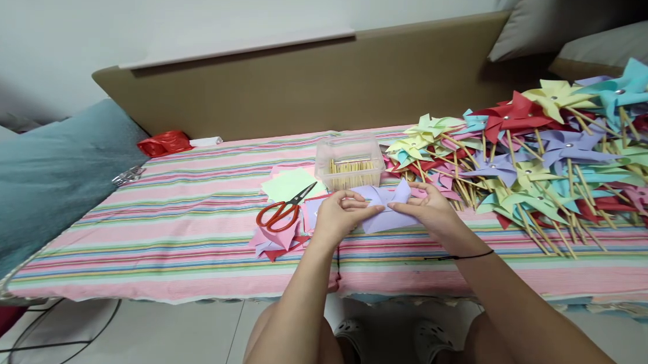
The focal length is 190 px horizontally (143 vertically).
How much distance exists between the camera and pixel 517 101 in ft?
1.07

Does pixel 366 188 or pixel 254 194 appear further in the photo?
pixel 254 194

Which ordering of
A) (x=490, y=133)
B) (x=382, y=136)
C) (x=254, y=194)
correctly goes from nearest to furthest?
(x=490, y=133)
(x=254, y=194)
(x=382, y=136)

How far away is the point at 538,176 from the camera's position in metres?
0.34

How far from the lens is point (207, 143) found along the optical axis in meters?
0.85

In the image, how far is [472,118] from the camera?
386mm

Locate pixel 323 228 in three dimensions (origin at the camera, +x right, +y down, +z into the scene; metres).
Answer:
(0.000, 0.081, 0.245)

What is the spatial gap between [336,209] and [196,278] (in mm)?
378

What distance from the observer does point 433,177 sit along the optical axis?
424 millimetres

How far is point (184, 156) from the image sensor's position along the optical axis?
82.6cm

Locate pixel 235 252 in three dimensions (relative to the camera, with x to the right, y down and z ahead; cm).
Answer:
(-19.0, 20.3, 41.5)

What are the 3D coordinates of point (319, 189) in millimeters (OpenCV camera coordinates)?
(-11, 27, 517)

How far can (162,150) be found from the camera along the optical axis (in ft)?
2.81

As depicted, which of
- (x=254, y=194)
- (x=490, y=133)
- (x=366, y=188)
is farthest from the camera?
(x=254, y=194)

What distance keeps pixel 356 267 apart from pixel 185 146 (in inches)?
36.65

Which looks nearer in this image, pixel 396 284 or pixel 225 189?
pixel 396 284

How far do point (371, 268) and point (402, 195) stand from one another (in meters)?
0.20

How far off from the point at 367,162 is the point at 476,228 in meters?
0.34

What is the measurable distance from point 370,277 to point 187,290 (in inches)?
14.87

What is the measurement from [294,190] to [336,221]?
11.64 inches

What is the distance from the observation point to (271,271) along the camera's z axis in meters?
0.38

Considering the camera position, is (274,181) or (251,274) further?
(274,181)

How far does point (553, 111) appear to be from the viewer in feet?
0.99
